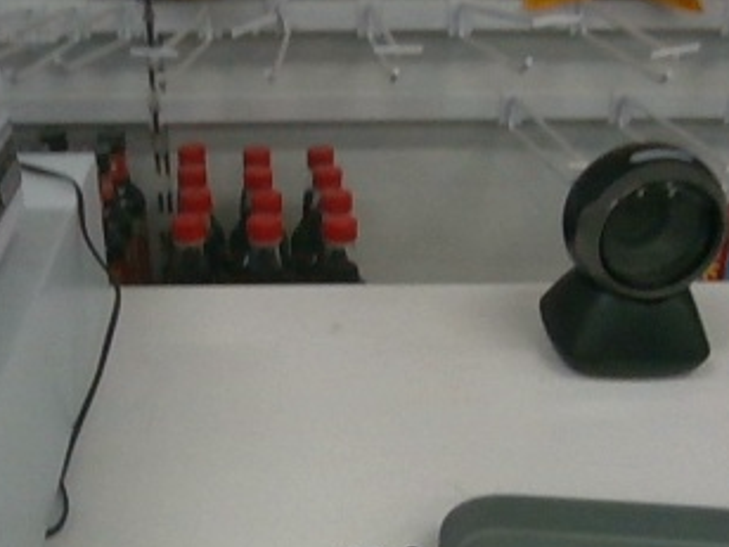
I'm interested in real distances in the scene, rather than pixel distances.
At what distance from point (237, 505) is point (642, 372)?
0.267m

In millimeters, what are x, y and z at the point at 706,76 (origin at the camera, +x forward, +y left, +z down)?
(1113, -377, -215)

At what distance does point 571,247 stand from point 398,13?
53.6cm

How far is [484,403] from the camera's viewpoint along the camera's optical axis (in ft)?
1.836

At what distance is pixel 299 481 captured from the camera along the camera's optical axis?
1.594ft

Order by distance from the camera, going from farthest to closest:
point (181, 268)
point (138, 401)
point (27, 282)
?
point (181, 268)
point (138, 401)
point (27, 282)

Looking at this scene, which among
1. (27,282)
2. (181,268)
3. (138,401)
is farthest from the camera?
(181,268)

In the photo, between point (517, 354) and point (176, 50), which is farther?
point (176, 50)

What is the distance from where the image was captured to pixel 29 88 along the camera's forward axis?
1030 millimetres

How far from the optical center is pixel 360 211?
1.146 metres

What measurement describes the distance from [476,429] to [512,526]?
90mm

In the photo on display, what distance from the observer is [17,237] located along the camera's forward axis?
0.483 m

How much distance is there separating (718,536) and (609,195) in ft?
0.656

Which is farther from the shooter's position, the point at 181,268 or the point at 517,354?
the point at 181,268

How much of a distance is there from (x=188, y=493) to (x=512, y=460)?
0.566 feet

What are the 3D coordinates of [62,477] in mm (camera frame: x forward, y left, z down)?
(472, 154, 104)

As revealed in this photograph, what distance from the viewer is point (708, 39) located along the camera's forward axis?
3.588 ft

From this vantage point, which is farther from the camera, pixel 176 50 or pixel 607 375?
pixel 176 50

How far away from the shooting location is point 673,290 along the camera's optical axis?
58.1 cm

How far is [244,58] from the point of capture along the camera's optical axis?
104.5cm

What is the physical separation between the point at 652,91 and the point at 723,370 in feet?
1.900

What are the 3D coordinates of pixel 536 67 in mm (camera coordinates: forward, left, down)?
(1085, -185, -223)

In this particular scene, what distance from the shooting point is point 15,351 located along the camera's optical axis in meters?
0.385
